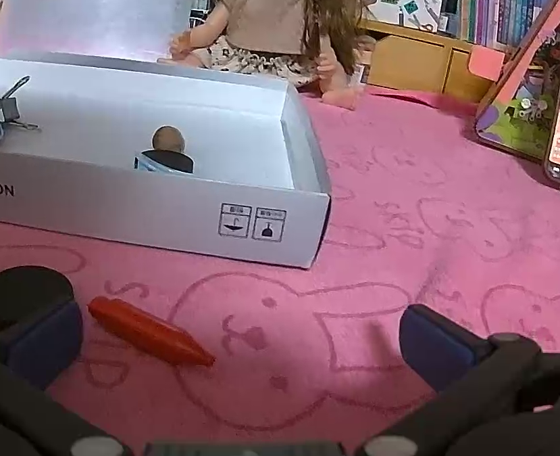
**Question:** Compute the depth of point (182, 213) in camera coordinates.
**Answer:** Around 20.4 centimetres.

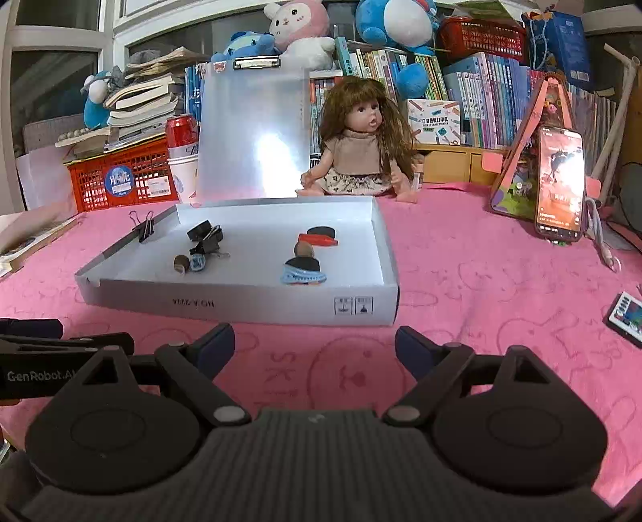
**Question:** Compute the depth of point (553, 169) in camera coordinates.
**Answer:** Around 31.9 centimetres.

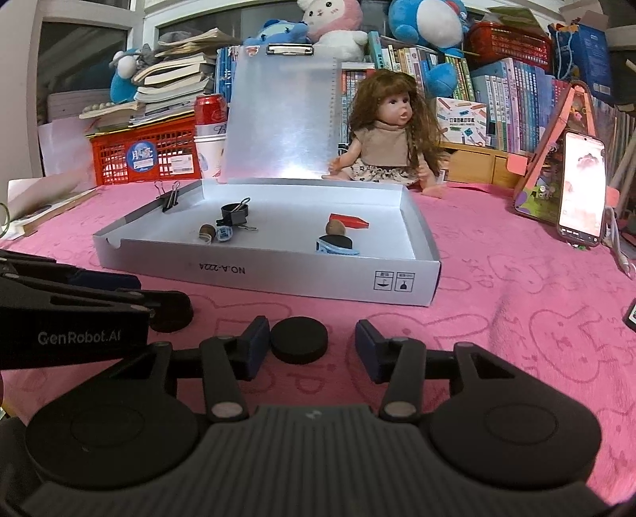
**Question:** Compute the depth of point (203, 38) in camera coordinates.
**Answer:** Around 49.0 centimetres.

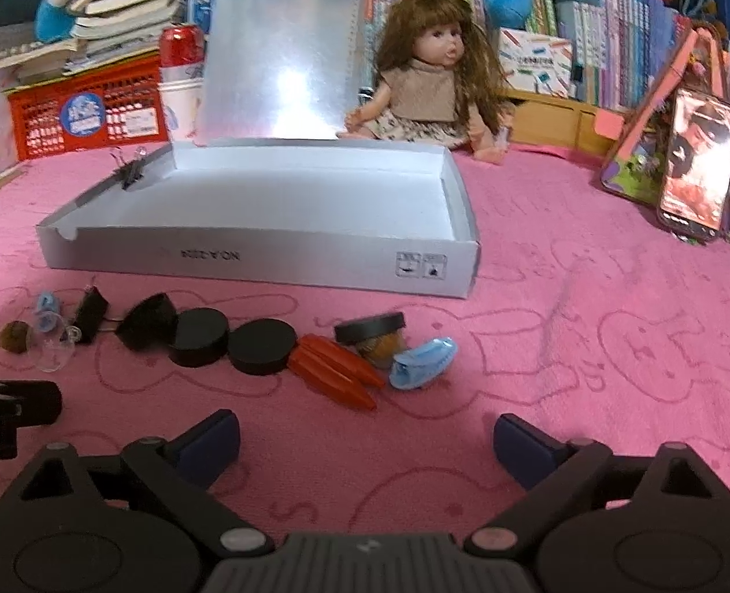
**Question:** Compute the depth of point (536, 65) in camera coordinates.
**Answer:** Around 55.7 centimetres.

